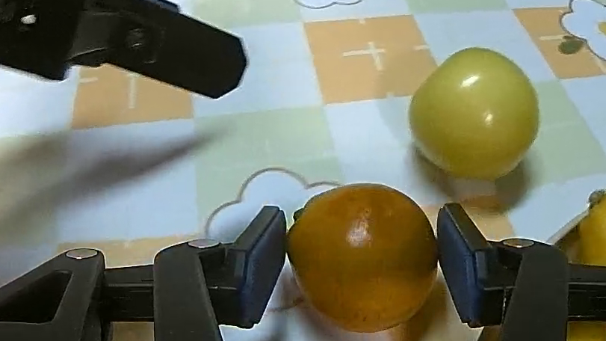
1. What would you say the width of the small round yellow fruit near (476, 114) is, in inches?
1.7 inches
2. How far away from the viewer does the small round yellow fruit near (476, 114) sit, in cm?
18.2 centimeters
